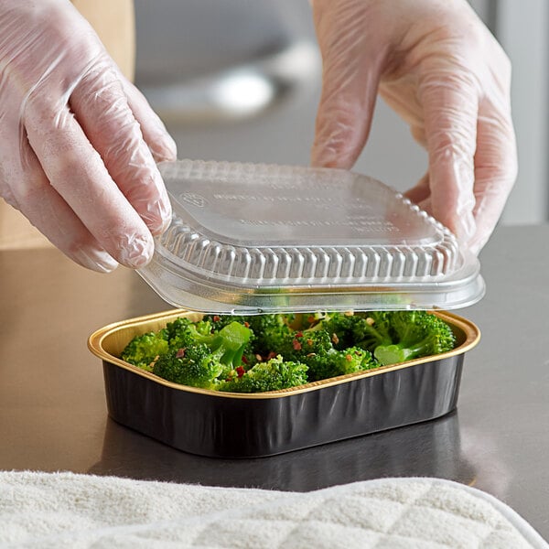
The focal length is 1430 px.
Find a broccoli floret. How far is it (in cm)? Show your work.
Position in the image: (205, 357)
Endpoints: (159, 376), (249, 338)
Size in the image = √((249 − 159)² + (376 − 338)²) = 98 px
Physical size ≈ 3.8 cm
Depth = focal length × physical size ÷ size in the image = 1430 × 3.8 ÷ 98 = 55.4 cm
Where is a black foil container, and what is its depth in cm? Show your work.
Position in the image: (274, 408)
Endpoints: (107, 403), (456, 397)
Size in the image = √((456 − 107)² + (403 − 397)²) = 349 px
Physical size ≈ 13.5 cm
Depth = focal length × physical size ÷ size in the image = 1430 × 13.5 ÷ 349 = 55.3 cm
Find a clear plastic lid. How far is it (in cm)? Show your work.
Position in the image: (303, 242)
Endpoints: (168, 229), (479, 264)
Size in the image = √((479 − 168)² + (264 − 229)²) = 313 px
Physical size ≈ 12.6 cm
Depth = focal length × physical size ÷ size in the image = 1430 × 12.6 ÷ 313 = 57.6 cm
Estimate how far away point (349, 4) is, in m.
0.765
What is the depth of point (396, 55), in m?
0.758
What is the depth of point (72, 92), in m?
0.578
